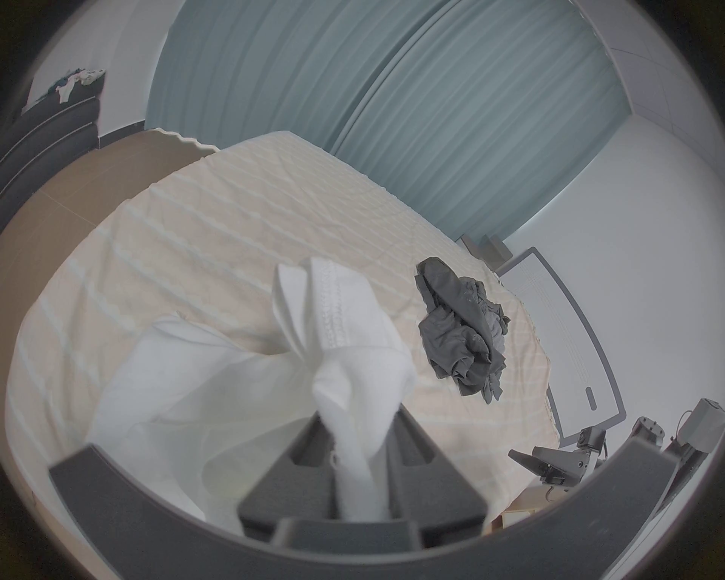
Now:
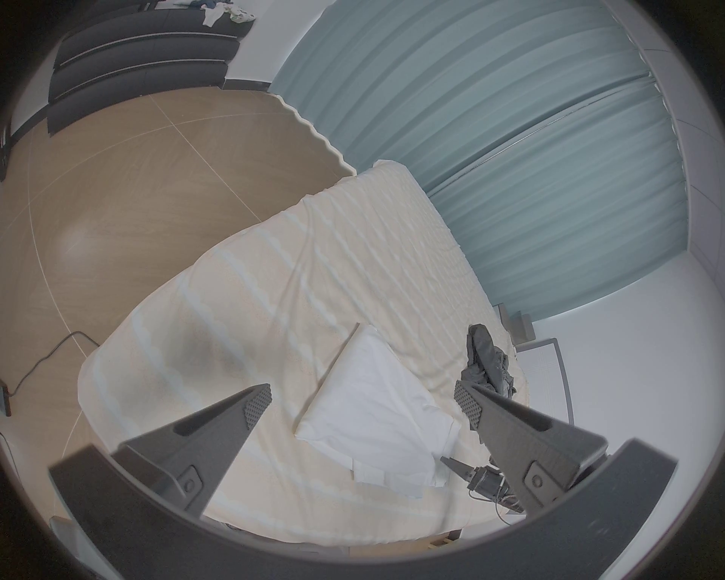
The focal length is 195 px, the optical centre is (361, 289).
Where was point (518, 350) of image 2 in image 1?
[500, 274]
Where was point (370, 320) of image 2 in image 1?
[195, 306]
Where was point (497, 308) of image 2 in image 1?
[460, 240]
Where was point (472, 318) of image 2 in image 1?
[420, 256]
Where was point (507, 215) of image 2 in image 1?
[426, 138]
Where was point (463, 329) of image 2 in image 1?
[407, 270]
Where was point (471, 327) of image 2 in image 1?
[419, 265]
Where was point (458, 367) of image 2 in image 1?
[410, 321]
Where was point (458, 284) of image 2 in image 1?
[388, 223]
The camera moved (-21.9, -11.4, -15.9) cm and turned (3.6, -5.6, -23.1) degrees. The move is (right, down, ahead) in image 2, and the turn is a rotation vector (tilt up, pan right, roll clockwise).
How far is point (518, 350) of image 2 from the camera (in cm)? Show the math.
Match in image 1: (500, 274)
Lens distortion: too large to triangulate
Depth by eye ≈ 159.0 cm
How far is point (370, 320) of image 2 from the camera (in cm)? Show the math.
Match in image 1: (195, 306)
Lens distortion: too large to triangulate
Depth by eye ≈ 39.7 cm
